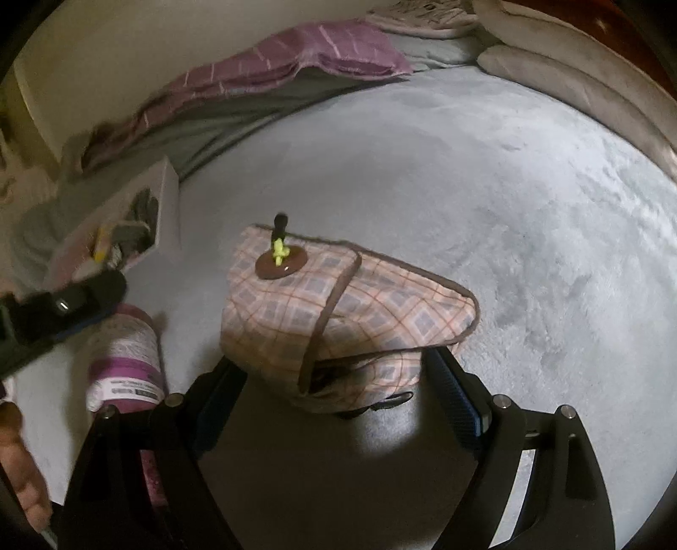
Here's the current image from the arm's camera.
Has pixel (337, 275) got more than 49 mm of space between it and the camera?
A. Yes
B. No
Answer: A
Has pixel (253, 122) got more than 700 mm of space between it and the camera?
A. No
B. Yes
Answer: A
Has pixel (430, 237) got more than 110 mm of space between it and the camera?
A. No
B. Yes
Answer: B
